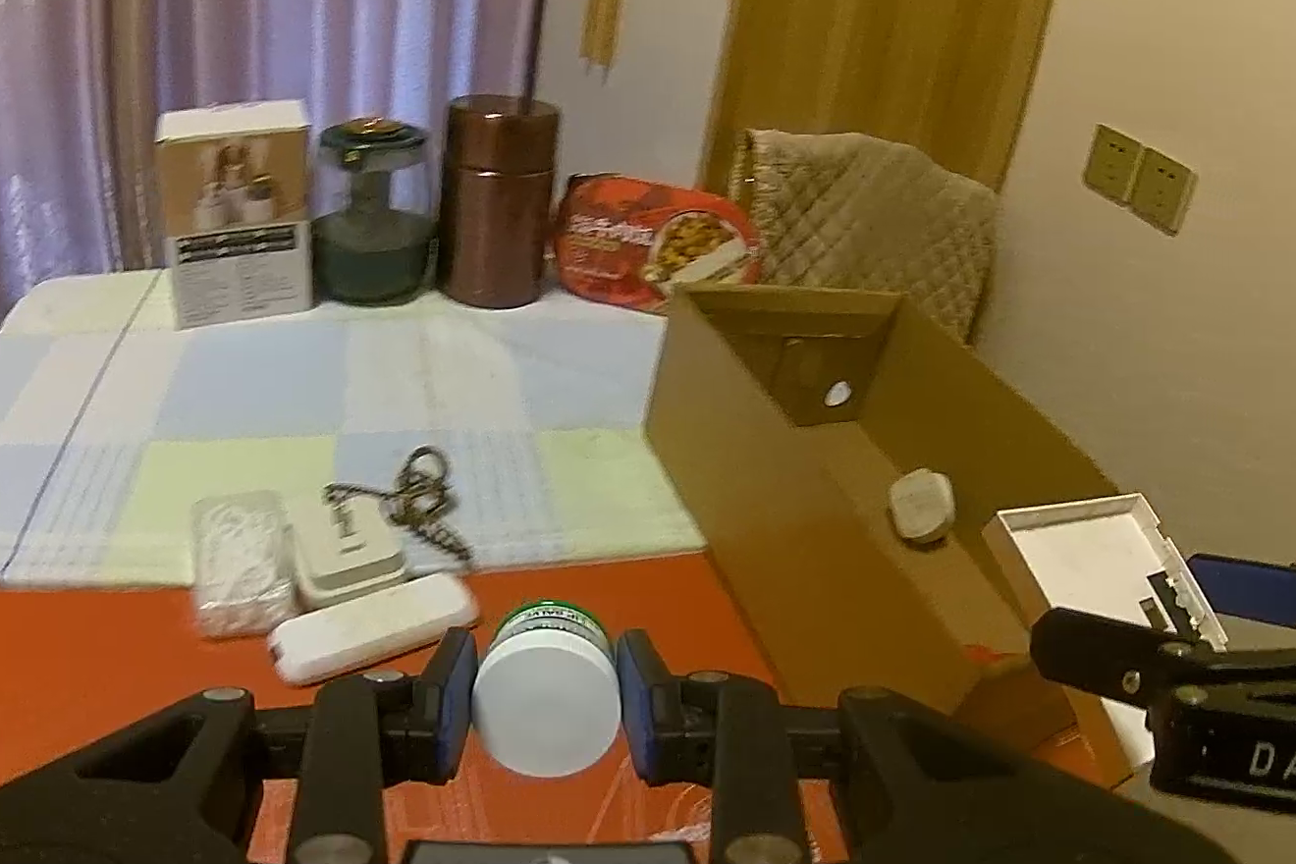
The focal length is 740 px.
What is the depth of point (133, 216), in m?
1.294
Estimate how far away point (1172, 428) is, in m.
0.654
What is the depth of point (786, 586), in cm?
37.2
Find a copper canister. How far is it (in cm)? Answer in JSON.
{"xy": [500, 158], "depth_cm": 60.8}
